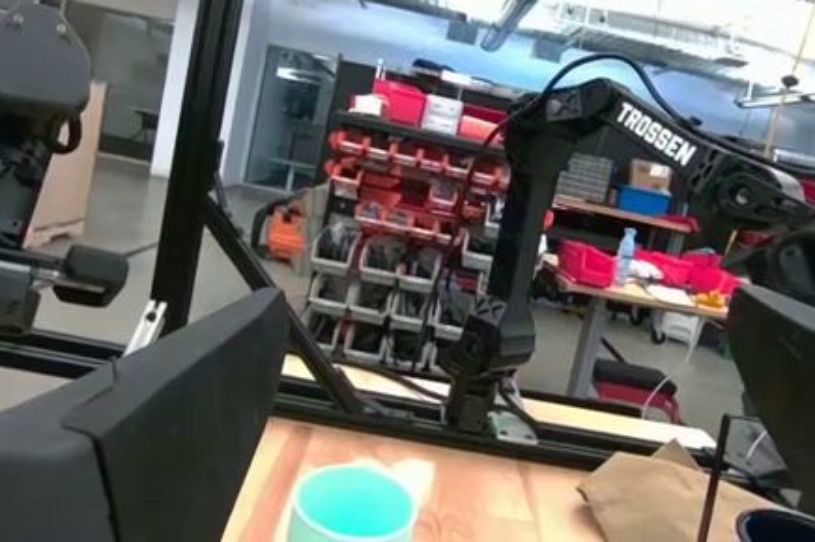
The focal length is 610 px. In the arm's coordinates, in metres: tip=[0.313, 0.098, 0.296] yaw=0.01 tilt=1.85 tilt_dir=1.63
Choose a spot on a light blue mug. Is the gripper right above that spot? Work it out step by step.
Light blue mug: pixel (352, 503)
Spot straight below the gripper: below the picture
Gap right in the picture ≈ -0.040 m
Gap up in the picture ≈ 0.308 m
Picture right, in the arm's axes = (cos(yaw), sin(yaw)) = (cos(0.01), sin(0.01)) = (1.000, 0.010)
Picture up, in the arm's axes = (-sin(yaw), cos(yaw)) = (-0.010, 1.000)
Move = gap right × picture right + gap up × picture up = -0.040 × (1.000, 0.010) + 0.308 × (-0.010, 1.000) = (-0.043, 0.308) m
New position = tip + move = (0.313, 0.098) + (-0.043, 0.308) = (0.270, 0.406) m
Distance to move = √((-0.043)² + 0.308²) = 0.311 m
Lined up (within 0.02 m)? 0.311 ≥ 0.02, so no
